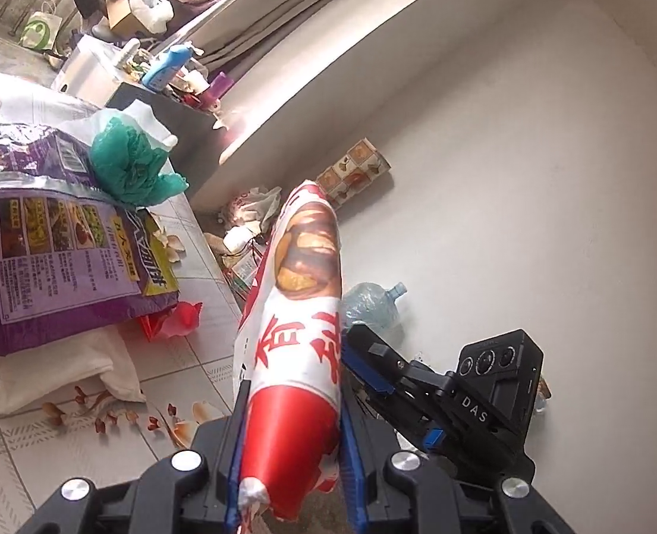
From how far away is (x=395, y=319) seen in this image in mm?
1663

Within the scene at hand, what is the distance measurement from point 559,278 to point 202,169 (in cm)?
173.9

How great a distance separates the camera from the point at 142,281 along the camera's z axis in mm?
258

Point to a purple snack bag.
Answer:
[52, 256]

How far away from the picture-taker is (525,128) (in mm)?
1591

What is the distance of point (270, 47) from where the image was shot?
1389 millimetres

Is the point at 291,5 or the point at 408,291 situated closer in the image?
the point at 291,5

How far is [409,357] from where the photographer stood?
70.35 inches

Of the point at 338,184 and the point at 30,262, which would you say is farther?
the point at 338,184

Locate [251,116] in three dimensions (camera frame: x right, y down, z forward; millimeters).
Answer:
(-306, -635, 1413)

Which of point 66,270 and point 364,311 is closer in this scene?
point 66,270

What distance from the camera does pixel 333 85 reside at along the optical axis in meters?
1.435

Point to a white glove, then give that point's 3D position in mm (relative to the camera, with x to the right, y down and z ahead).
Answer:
(9, 374), at (-185, 58, 145)

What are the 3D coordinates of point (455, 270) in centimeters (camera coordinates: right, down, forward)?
(62.6, 0.9, 172.4)

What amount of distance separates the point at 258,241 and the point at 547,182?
145.3 centimetres

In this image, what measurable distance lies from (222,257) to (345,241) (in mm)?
677

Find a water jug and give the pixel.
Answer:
[371,297]

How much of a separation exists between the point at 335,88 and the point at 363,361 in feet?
4.886

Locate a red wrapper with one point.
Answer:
[170, 321]

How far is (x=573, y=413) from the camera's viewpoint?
4.883 ft

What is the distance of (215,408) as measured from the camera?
11.51 inches
